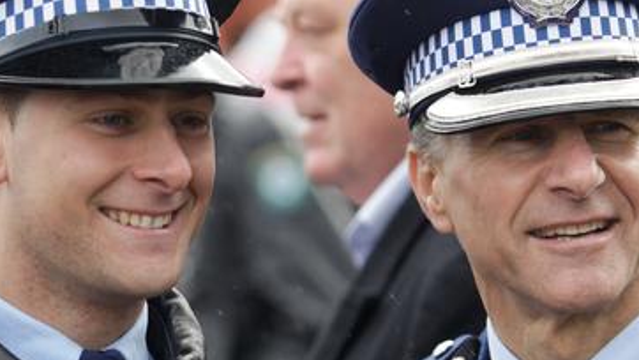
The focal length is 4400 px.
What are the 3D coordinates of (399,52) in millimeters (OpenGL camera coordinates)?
(168, 268, -9198)

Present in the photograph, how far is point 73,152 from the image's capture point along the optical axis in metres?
8.27

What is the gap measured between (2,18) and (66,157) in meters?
0.33

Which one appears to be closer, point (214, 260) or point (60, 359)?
point (60, 359)

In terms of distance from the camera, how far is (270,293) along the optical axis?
48.9 feet

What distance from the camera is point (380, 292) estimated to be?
10.9 meters

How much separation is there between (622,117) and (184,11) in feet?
2.87

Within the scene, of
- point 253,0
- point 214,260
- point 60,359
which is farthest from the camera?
point 253,0

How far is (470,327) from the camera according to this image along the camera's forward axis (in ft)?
34.2

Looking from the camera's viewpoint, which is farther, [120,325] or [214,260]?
[214,260]

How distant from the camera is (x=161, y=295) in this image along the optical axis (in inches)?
347

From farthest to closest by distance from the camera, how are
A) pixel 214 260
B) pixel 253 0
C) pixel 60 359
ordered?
pixel 253 0 → pixel 214 260 → pixel 60 359

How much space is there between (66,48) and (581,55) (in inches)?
40.3

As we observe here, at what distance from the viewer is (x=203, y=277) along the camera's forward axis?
49.0ft

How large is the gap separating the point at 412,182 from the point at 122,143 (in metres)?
1.14

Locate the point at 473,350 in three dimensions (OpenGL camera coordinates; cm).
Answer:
(32, -36, -924)

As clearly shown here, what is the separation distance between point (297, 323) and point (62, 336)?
21.2 feet

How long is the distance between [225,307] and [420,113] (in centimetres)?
584

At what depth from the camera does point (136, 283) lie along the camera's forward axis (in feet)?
27.2

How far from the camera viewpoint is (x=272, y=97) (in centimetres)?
1819

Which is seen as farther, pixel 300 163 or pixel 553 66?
pixel 300 163

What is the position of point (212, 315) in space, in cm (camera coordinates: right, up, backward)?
(-36, -45, -1470)

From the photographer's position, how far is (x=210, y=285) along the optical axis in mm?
14905
